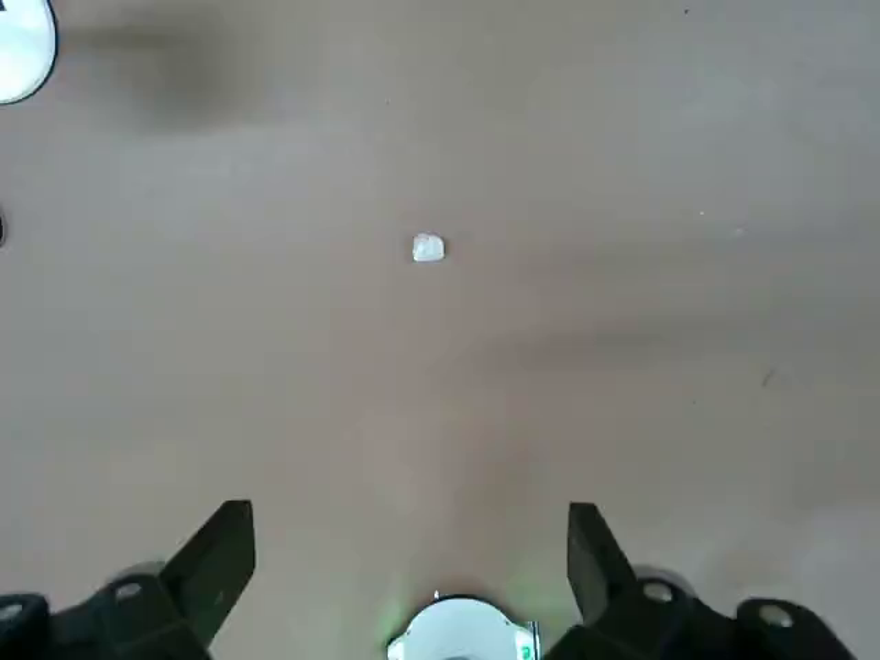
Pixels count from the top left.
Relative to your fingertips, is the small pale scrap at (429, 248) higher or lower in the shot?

Higher.

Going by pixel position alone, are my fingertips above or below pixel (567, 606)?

Above.

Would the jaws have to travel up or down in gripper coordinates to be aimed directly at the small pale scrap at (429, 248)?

Up.

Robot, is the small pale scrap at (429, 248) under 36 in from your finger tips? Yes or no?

Yes.

